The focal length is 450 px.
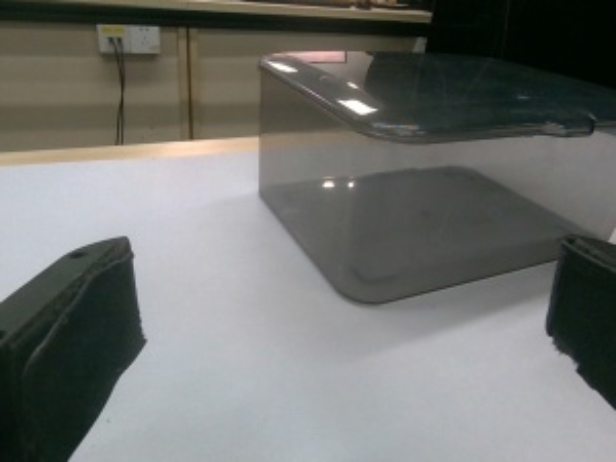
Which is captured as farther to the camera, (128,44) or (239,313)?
(128,44)

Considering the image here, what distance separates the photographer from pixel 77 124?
133.9cm

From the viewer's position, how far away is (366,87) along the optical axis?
9.53 inches

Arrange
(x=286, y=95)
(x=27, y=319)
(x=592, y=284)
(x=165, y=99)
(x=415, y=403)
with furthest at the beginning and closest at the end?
(x=165, y=99), (x=286, y=95), (x=415, y=403), (x=592, y=284), (x=27, y=319)

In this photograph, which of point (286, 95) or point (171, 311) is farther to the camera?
point (286, 95)

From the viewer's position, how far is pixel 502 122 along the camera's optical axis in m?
0.217

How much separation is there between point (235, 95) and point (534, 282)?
1.419 m

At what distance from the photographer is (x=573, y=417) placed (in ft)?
0.639

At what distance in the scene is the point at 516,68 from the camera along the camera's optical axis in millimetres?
339

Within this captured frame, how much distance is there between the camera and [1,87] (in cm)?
121.0

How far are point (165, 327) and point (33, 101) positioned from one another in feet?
4.390

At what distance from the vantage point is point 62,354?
66mm

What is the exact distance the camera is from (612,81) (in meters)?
1.207

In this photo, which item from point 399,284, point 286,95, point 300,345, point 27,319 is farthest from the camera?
point 286,95

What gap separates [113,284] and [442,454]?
0.150 metres

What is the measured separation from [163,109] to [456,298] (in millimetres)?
1383

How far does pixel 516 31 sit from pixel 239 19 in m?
0.850

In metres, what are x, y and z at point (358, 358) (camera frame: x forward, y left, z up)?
(0.212, -0.024, -0.060)

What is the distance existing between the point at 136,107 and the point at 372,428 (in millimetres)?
1423

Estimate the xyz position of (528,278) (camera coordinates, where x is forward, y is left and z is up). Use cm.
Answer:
(28.3, -13.9, -3.0)

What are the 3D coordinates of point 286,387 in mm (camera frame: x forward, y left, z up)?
(194, 9, -68)

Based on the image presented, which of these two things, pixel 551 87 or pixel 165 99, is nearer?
pixel 551 87

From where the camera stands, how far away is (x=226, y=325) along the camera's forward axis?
0.222 meters
